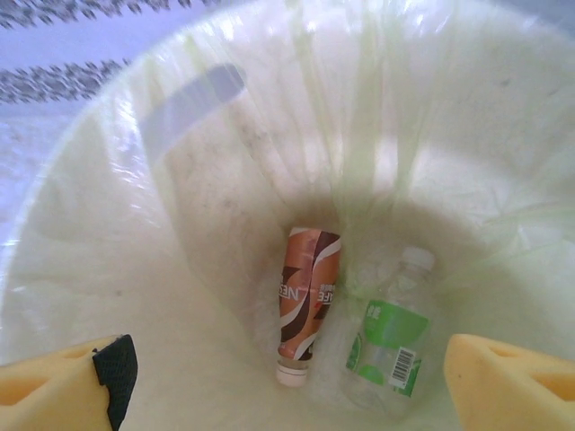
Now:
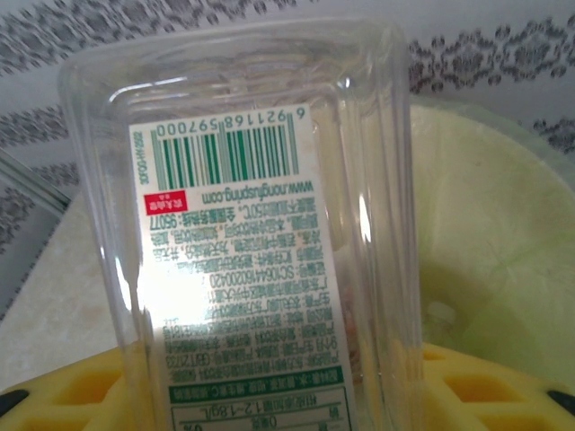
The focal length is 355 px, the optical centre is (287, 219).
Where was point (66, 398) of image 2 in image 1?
on the gripper
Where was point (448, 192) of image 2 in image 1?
[442, 121]
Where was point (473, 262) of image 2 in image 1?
[460, 206]
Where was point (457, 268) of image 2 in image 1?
[438, 210]
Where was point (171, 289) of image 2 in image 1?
out of view
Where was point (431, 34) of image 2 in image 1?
out of view
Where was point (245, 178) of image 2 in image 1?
out of view
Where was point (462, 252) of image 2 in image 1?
[447, 194]
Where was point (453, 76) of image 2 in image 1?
out of view
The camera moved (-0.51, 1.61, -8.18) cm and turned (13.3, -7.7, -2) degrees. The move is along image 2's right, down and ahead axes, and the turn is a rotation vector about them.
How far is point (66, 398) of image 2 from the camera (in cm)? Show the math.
Same point in image 1: it moves with the camera, so can't triangulate
Estimated depth ≈ 6.2 cm
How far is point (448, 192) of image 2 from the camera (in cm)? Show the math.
Same point in image 1: (442, 121)
Lens distortion: small
With the camera's turn undone = (442, 121) rotated by (-13.3, 7.7, 2) degrees = (498, 209)
Parallax in x = 498 − 448 = 50 px
Pixels from centre = 498 − 287 = 211 px
Depth = (focal length × move right − pixels from centre × move ahead) / parallax = (355 × (-0.51) − 211 × (-8.18)) / 50 = (-181.05 − (-1725.98)) / 50 = 1544.93 / 50 = 30.9 cm
